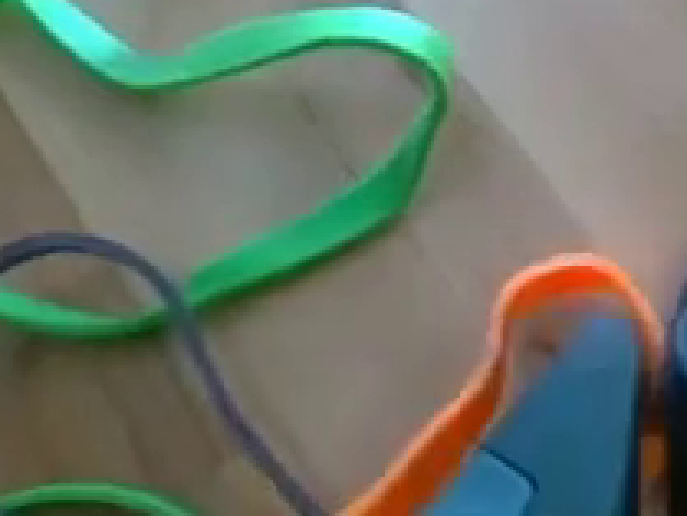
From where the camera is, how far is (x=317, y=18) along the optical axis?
11.3 centimetres

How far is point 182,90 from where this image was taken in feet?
0.42

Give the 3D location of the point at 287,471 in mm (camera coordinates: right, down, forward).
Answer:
(-5, 22, 118)

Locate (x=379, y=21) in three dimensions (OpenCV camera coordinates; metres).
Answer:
(0.004, -0.025, 0.112)

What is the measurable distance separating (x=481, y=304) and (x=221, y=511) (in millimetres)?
35

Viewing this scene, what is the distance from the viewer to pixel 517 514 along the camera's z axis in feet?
0.21

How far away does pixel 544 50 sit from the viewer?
11.9 cm

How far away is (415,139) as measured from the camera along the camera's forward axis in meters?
0.12

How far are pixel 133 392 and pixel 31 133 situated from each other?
3.3 centimetres

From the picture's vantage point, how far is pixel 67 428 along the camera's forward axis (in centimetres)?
12.4

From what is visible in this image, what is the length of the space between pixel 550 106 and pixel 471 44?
0.039 feet

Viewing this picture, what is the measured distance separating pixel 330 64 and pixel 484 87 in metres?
0.02

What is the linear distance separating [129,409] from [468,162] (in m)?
0.04

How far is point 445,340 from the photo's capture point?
0.381 feet

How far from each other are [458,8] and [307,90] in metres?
0.02

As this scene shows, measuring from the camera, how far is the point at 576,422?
7.7cm

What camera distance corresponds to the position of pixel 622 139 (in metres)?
0.12

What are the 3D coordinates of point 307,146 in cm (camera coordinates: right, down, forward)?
(-0.3, -1.3, 12.4)
